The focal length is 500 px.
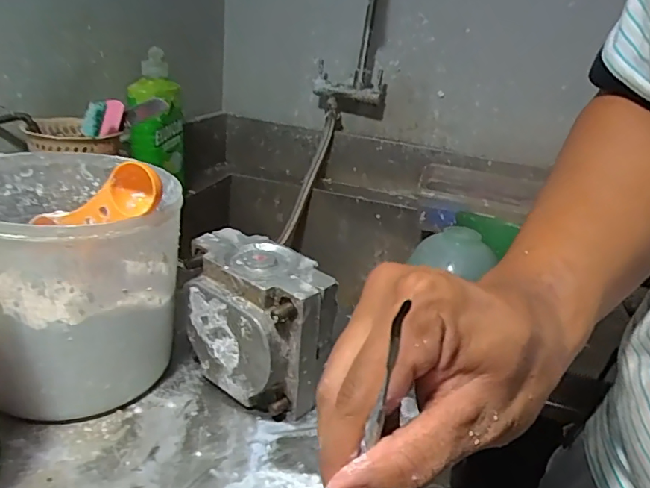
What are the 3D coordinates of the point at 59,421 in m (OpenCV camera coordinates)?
(-0.190, 0.127, 0.360)

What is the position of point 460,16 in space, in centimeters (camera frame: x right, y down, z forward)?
(24.3, -40.8, 90.4)

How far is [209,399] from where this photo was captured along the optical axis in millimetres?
407

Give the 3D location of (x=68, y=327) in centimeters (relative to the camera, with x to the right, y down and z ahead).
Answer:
(-16.7, 5.5, 32.8)

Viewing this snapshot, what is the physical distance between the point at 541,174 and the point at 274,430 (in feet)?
2.35

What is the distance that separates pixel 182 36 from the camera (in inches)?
35.56

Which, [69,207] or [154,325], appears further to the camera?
[69,207]

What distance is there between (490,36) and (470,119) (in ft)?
0.49

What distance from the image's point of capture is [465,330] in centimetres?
19.5

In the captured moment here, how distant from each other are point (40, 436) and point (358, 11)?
1.02 meters

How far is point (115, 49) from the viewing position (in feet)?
2.25

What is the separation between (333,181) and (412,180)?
152 mm

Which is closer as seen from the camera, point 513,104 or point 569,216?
point 569,216

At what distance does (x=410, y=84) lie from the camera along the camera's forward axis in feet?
3.10

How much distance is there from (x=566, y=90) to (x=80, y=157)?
79.6cm

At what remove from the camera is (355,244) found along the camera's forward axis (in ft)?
3.09

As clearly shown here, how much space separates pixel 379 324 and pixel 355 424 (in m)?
0.04

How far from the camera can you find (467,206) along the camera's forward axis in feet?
2.49

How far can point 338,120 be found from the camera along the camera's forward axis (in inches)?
38.15

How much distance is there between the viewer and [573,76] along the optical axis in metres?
0.86

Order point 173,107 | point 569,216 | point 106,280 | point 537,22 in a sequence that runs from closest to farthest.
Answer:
1. point 569,216
2. point 106,280
3. point 173,107
4. point 537,22

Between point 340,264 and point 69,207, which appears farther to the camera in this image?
point 340,264

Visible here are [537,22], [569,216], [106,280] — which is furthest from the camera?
[537,22]
